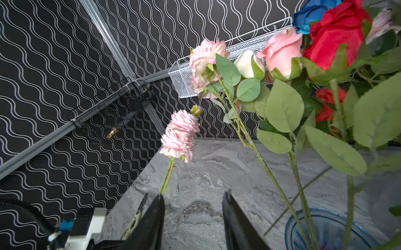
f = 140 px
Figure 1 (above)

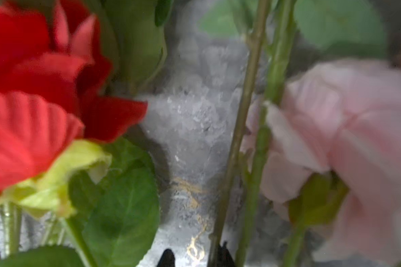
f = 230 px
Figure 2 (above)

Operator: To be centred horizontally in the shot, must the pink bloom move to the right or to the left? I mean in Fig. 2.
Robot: left
